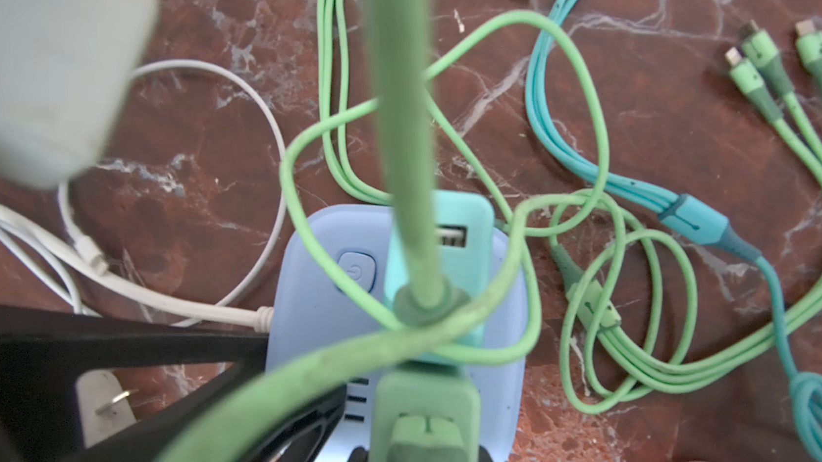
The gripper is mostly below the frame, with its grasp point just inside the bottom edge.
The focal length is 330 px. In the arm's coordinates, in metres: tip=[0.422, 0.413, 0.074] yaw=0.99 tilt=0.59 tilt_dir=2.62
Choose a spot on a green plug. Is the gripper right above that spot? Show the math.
Green plug: pixel (745, 74)
Where the gripper would land: (410, 461)
Error right in the image ≈ 0.158 m
Error up in the image ≈ 0.143 m
Image right, in the arm's axes = (cos(yaw), sin(yaw)) = (cos(0.99), sin(0.99)) = (0.549, 0.836)
Image up, in the arm's axes = (-sin(yaw), cos(yaw)) = (-0.836, 0.549)
Move = error right × image right + error up × image up = 0.158 × (0.549, 0.836) + 0.143 × (-0.836, 0.549) = (-0.033, 0.211) m
New position = tip + move = (0.422, 0.413) + (-0.033, 0.211) = (0.389, 0.624) m
Length of the move = √((-0.033)² + 0.211²) = 0.214 m
Lined up (within 0.02 m)? 0.214 ≥ 0.02, so no
